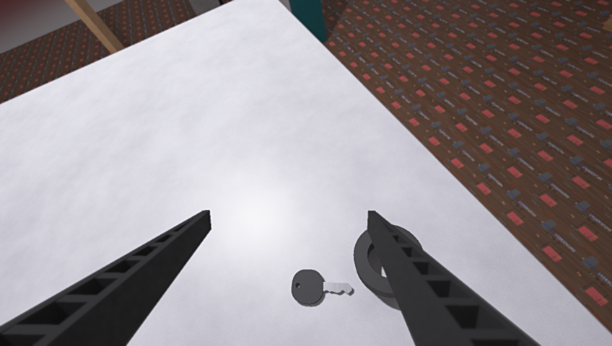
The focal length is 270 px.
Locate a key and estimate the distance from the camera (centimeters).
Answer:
[314, 287], 22.5 centimeters

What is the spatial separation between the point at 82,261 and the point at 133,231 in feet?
0.193

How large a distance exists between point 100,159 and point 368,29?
200.5 centimetres

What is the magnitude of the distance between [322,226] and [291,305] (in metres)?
0.073

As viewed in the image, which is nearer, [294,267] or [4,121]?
[294,267]

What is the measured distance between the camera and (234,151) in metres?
0.335

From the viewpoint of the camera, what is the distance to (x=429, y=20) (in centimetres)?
185.4

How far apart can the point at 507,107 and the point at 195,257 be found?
1.588 meters

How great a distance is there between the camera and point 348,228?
25.0 centimetres

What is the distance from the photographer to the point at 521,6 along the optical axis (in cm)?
172.8

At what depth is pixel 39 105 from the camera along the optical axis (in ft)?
1.662

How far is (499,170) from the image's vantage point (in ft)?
3.842

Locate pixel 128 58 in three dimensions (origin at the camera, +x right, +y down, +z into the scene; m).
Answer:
(-0.347, -0.224, 0.534)

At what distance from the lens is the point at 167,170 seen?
34.2 cm

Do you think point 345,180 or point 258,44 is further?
point 258,44

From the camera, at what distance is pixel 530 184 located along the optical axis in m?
1.110

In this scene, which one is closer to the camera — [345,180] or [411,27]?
[345,180]

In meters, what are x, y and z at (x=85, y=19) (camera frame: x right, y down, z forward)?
(-1.004, -0.701, 1.240)
